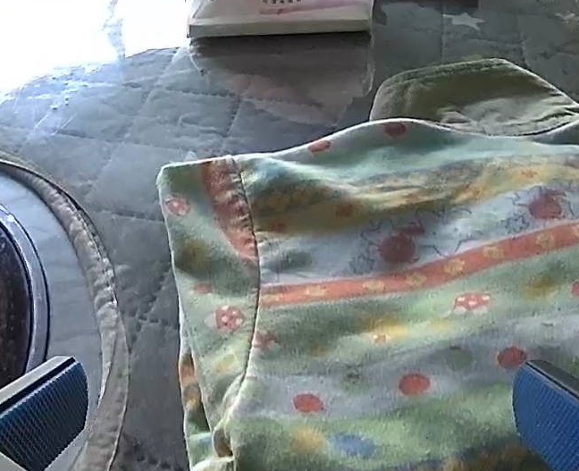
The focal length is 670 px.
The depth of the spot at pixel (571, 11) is 46 centimeters.
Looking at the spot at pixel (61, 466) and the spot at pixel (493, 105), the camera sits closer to the spot at pixel (61, 466).
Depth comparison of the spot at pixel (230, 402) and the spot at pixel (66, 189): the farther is the spot at pixel (66, 189).
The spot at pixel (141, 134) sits 35 centimeters from the camera.
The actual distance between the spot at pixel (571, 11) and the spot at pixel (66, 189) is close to 39 centimeters.
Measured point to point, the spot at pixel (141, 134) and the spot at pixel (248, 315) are 16 centimeters apart.
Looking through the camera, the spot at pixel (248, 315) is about 23 centimeters away.
